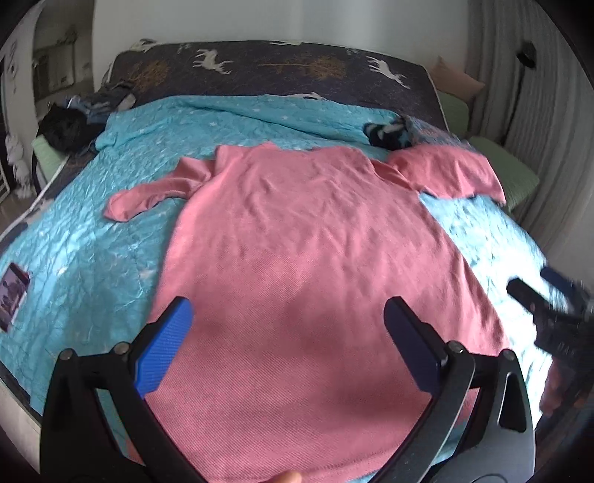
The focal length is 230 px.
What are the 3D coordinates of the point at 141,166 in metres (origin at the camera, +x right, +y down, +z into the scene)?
(-0.410, -0.195, 0.527)

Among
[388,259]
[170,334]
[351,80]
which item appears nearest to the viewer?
[170,334]

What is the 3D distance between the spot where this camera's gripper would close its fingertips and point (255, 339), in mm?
69

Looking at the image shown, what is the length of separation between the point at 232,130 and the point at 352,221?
640 millimetres

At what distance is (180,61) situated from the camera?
2.821 feet

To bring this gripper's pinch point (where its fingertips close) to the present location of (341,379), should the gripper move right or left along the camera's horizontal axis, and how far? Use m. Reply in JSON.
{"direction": "right", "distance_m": 0.041}

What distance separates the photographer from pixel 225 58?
89.8 cm

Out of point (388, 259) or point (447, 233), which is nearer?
point (388, 259)

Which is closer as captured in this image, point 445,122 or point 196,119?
point 196,119

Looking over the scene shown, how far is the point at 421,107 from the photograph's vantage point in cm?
92.5

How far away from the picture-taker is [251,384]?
142mm

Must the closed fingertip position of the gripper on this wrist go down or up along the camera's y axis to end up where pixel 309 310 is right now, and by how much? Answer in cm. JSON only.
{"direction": "down", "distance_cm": 3.0}

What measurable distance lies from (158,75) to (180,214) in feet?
3.739

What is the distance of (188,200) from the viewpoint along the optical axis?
0.974 ft

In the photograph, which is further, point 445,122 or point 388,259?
point 445,122

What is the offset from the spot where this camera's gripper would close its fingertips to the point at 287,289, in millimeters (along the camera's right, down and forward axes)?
(-1, 14, 80)

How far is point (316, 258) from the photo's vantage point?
24.1cm

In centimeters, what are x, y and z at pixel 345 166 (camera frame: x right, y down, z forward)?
(11.2, -13.7, 42.7)

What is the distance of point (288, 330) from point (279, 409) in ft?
0.221

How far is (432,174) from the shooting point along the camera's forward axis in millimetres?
397

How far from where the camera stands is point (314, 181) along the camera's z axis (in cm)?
36.9

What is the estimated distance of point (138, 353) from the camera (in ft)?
0.200

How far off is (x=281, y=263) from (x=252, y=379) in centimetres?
12.0

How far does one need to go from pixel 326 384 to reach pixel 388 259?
0.512 ft

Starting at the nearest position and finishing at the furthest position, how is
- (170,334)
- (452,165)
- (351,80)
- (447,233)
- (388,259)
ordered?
(170,334)
(388,259)
(447,233)
(452,165)
(351,80)

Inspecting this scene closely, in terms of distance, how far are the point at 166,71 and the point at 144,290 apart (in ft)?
4.037

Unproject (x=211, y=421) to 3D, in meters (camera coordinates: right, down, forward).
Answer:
(-0.054, 0.129, 0.115)
